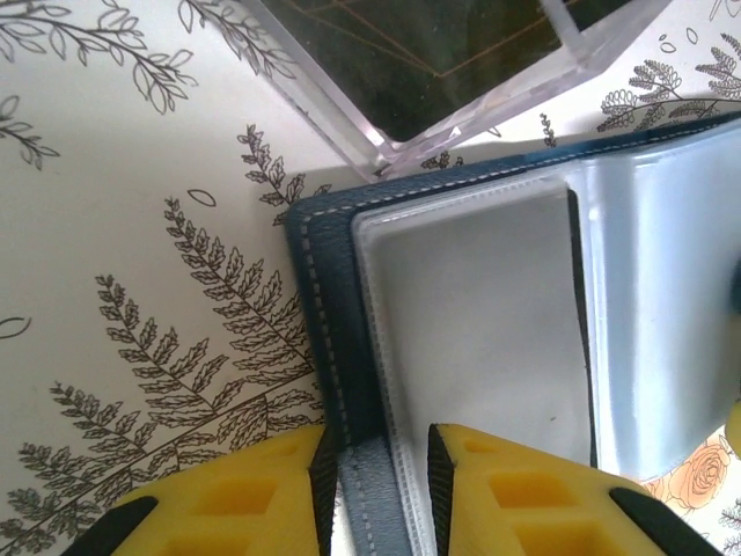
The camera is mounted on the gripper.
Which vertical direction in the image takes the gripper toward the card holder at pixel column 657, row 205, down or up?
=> up
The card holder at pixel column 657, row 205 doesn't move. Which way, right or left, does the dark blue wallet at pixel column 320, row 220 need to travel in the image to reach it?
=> right
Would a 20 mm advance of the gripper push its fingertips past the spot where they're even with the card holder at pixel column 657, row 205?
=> no
